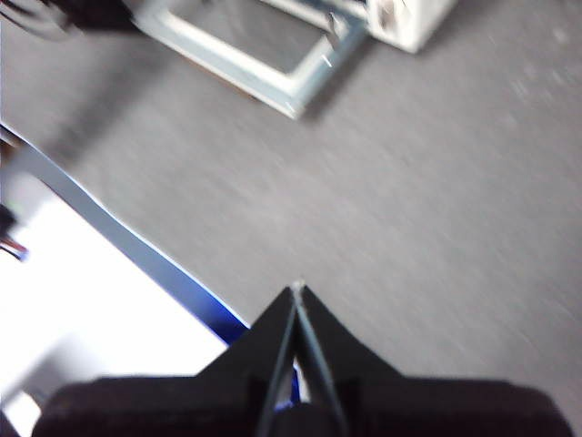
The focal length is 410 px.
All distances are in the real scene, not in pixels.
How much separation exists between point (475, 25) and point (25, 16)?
71.3 cm

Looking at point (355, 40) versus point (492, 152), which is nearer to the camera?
point (492, 152)

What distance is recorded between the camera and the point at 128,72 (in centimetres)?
60.8

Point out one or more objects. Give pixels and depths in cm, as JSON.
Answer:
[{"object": "door", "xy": [265, 55], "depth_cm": 58.4}]

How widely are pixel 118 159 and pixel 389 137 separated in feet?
1.169

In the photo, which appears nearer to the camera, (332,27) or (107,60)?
(332,27)

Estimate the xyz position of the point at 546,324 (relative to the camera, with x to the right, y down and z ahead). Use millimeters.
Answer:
(240, 104, 398)

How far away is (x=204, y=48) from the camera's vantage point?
0.548 meters

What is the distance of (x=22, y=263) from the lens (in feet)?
1.685

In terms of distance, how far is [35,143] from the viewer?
1.918ft

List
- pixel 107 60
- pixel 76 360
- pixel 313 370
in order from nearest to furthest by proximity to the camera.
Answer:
pixel 313 370, pixel 76 360, pixel 107 60

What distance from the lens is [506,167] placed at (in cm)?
46.5

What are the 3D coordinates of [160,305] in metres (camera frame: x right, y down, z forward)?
(-0.157, 0.101, 0.468)

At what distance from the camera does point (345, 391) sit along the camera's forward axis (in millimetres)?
68

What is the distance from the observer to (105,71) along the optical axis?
616mm

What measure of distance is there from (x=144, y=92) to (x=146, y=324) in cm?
33.0

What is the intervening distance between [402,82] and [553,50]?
0.616 ft

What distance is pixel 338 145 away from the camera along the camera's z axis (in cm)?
50.9
